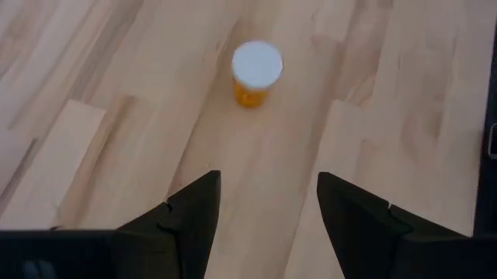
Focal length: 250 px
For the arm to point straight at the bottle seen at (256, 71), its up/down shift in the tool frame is 3.8 centimetres up.
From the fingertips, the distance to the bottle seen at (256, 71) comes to 13.8 centimetres.
